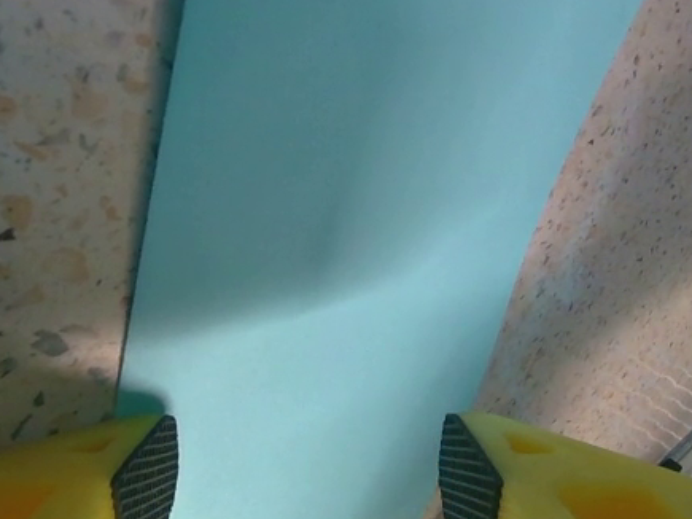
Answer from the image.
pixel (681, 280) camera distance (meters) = 0.265
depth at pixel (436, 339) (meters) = 0.139
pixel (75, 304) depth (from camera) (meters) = 0.072
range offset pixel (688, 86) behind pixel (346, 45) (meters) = 0.089
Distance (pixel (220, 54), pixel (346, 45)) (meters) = 0.020
